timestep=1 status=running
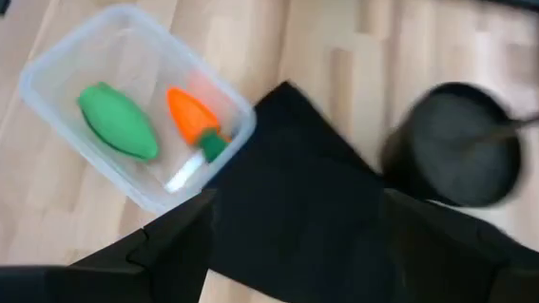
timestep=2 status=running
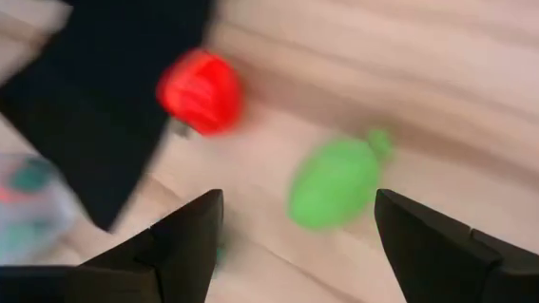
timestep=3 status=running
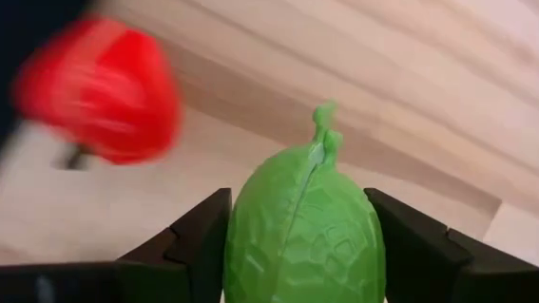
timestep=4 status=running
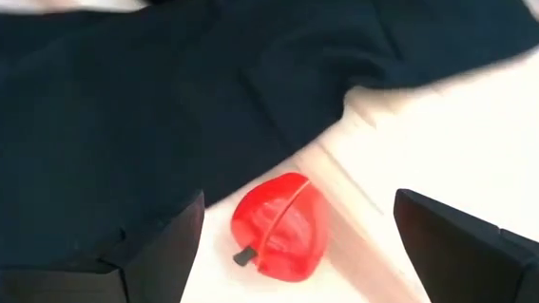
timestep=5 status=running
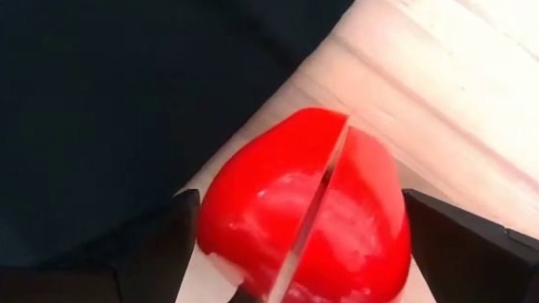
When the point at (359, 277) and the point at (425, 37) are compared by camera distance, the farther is the point at (425, 37).
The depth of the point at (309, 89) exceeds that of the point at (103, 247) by 49 millimetres.
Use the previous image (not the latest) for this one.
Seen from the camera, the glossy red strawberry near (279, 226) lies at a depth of 165 millimetres.
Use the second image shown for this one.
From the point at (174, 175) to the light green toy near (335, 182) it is 171 millimetres.
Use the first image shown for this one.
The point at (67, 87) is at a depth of 340 millimetres.
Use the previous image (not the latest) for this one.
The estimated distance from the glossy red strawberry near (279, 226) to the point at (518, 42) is 217 millimetres.
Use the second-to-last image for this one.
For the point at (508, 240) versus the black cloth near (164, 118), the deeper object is the black cloth near (164, 118).
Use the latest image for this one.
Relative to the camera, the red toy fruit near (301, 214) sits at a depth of 71 millimetres.
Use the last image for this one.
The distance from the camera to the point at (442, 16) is 111 millimetres.
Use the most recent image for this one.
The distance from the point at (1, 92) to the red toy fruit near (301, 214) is 117 millimetres.
